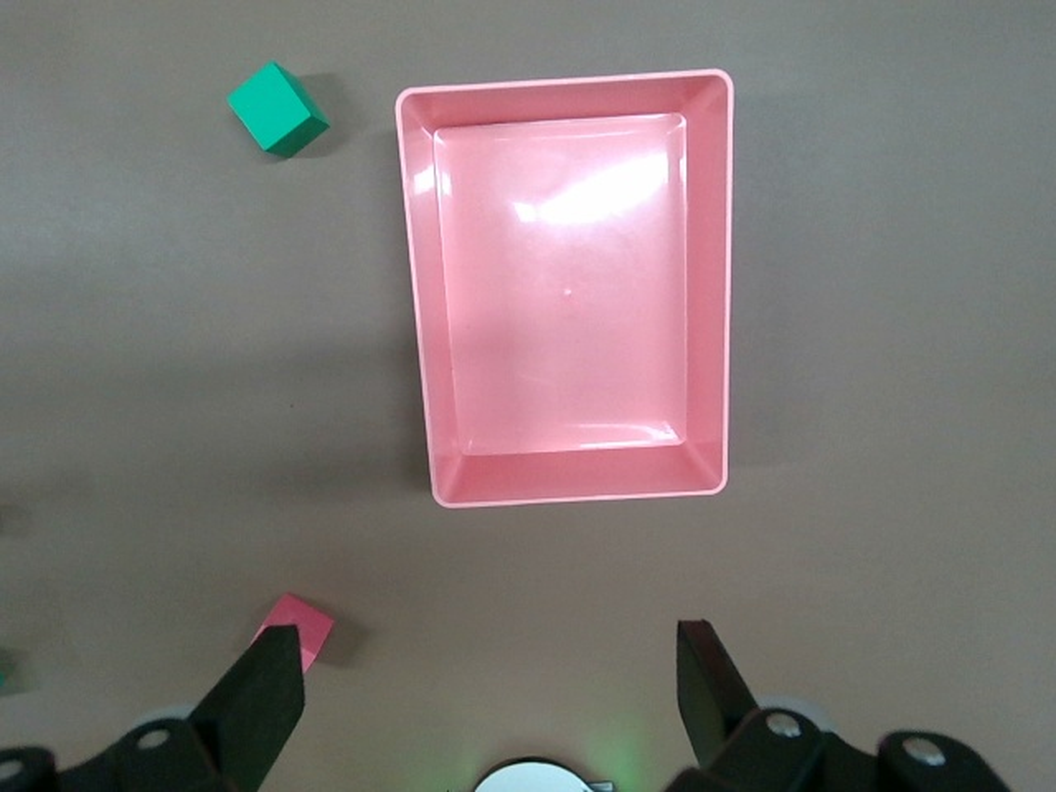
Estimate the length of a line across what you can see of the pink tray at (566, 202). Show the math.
True size ≈ 32.5 cm
Edges: (563, 81), (584, 498)
Apparent size = √((584 - 563)² + (498 - 81)²) = 418 px
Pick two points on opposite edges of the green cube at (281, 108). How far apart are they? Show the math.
True size ≈ 5.5 cm
Edges: (250, 133), (304, 90)
Apparent size = √((304 - 250)² + (133 - 90)²) = 69 px
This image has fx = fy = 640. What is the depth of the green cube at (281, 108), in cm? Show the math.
Distance from the camera = focal length × true size / apparent size = 640 × 5.5 / 69 = 51.0 cm
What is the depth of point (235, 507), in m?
0.637
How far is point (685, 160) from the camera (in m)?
0.552
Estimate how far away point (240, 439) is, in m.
0.619
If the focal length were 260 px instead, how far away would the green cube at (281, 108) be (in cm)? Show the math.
Distance from the camera = focal length × true size / apparent size = 260 × 5.5 / 69 = 20.7 cm
